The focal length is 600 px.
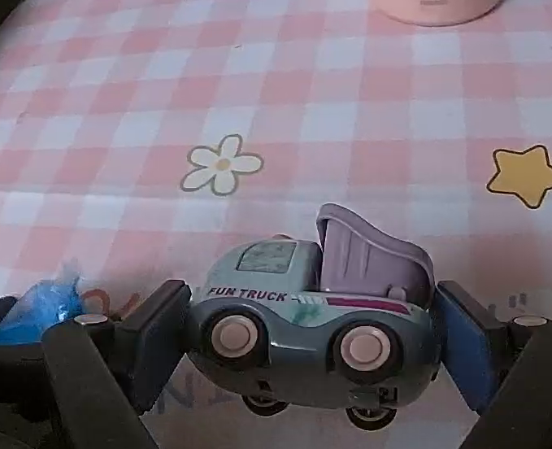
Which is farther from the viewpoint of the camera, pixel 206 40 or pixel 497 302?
pixel 206 40

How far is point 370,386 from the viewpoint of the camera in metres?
0.120

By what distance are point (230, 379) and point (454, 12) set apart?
0.262m

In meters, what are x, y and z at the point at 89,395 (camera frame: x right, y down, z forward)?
(-0.024, 0.023, 0.075)

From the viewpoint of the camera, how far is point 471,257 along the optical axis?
0.238 meters

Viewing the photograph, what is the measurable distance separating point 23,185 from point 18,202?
1.2 cm

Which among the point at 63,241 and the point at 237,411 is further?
the point at 63,241

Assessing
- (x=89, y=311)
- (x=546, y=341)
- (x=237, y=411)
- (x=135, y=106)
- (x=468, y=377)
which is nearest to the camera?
(x=546, y=341)

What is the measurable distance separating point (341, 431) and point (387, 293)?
3.94 inches

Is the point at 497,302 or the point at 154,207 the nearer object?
the point at 497,302

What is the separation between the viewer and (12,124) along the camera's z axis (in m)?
0.364

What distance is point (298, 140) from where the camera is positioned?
29.8 cm

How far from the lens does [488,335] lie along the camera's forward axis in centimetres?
10.1

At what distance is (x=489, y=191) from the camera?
0.832 ft

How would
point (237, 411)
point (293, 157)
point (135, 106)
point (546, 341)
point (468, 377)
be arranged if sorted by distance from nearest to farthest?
point (546, 341) → point (468, 377) → point (237, 411) → point (293, 157) → point (135, 106)

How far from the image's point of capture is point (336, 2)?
35.9 cm

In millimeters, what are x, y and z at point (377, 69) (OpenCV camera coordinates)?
(54, -82, 315)

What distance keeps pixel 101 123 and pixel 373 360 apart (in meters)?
0.268

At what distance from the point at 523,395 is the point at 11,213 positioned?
0.988 feet

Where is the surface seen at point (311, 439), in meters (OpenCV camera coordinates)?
(0.012, 0.078, 0.211)

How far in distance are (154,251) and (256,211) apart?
0.051m

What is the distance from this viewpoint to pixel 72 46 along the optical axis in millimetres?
400

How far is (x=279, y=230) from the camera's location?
0.269 meters
